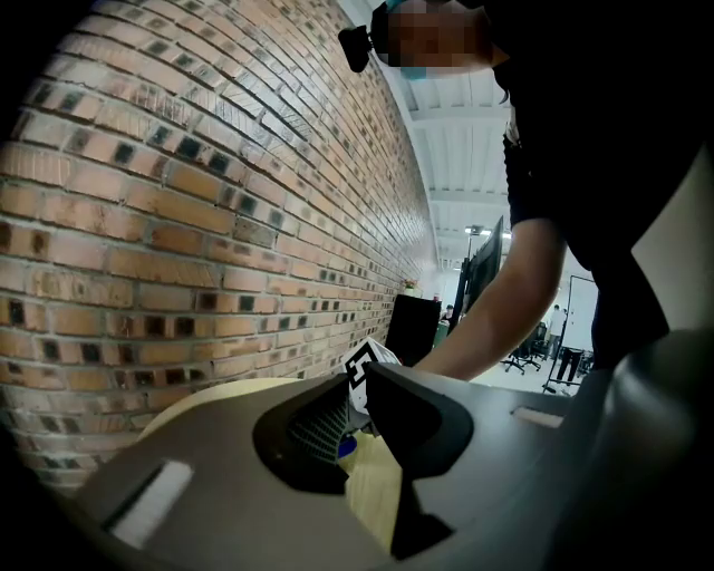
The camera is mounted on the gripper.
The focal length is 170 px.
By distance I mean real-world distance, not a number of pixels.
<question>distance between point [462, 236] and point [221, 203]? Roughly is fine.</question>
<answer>Somewhere around 176 inches.</answer>
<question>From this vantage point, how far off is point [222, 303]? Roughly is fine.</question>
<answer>Maybe 13 inches.</answer>
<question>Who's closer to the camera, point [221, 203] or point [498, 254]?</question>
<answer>Point [221, 203], by the look of it.</answer>
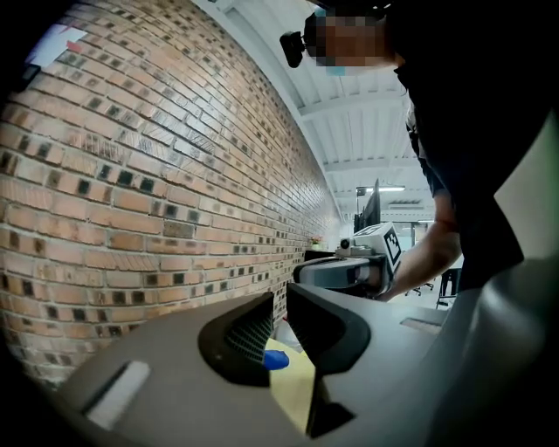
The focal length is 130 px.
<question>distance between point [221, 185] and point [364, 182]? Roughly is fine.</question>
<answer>Somewhere around 161 inches.</answer>
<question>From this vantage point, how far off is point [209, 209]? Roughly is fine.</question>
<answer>Maybe 21 inches.</answer>
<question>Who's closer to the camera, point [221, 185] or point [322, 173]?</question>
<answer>Point [221, 185], by the look of it.</answer>
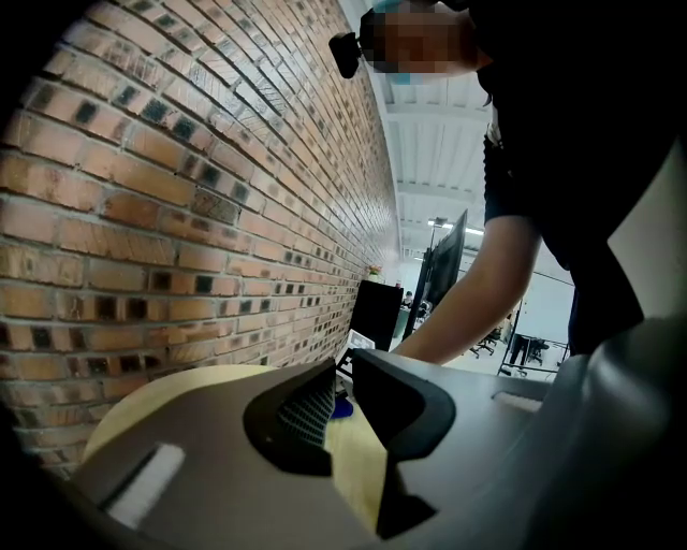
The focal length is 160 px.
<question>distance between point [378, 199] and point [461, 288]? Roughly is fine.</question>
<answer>Somewhere around 60 inches.</answer>
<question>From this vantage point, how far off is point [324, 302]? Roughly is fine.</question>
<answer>Maybe 38 inches.</answer>
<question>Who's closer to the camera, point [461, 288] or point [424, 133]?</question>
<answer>Point [461, 288], by the look of it.</answer>
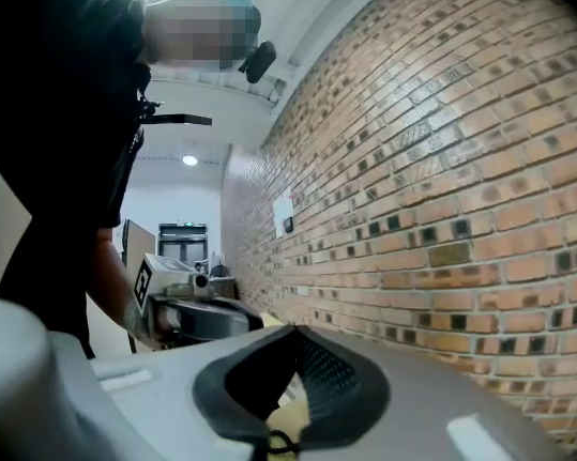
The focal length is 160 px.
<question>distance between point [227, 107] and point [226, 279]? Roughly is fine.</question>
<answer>Somewhere around 95 inches.</answer>
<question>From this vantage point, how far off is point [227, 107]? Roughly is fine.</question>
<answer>Maybe 50 inches.</answer>
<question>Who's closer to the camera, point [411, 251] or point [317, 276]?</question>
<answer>Point [411, 251], by the look of it.</answer>
